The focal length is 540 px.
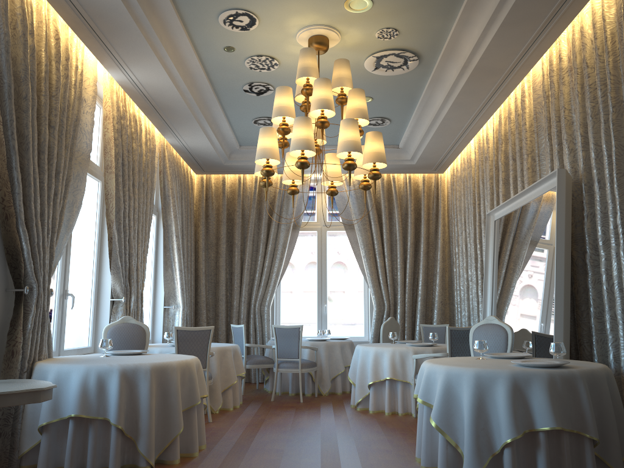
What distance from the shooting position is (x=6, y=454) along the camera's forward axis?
4.19 metres

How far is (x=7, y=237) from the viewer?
179 inches

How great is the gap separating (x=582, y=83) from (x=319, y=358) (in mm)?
5467

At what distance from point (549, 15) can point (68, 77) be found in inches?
188

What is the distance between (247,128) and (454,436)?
20.5ft

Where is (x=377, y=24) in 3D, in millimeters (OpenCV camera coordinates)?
(704, -2250, 5810)

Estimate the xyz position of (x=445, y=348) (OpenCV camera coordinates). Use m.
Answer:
(1.74, 1.48, 7.01)

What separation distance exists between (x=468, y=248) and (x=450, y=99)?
3047mm

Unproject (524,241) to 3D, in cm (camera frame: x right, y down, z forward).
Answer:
(241, 9, 612)

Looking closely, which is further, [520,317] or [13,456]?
[520,317]

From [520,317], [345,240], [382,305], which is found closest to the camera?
[520,317]

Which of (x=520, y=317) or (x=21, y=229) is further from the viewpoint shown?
(x=520, y=317)

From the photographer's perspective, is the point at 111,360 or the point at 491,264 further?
the point at 491,264

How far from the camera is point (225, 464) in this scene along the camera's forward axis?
450 centimetres

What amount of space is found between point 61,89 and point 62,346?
2768 millimetres

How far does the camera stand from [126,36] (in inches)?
219

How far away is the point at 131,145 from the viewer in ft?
24.3

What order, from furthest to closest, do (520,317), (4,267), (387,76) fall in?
1. (387,76)
2. (520,317)
3. (4,267)

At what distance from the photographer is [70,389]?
4.30 meters

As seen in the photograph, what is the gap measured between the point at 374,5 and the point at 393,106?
2698mm

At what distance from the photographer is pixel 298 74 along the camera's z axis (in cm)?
566

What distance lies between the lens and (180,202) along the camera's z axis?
374 inches

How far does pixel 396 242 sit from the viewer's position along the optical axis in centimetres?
1068
